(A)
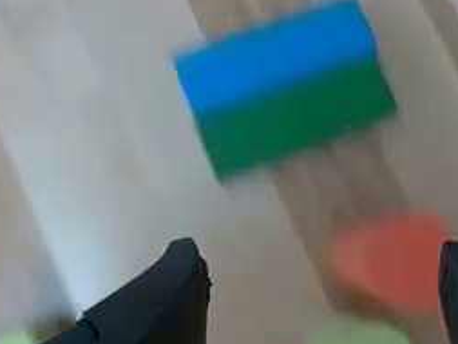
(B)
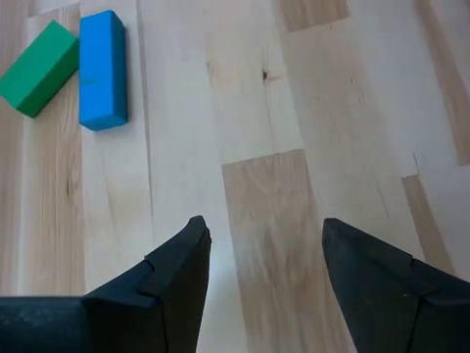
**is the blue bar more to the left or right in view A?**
right

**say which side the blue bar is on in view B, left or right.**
left

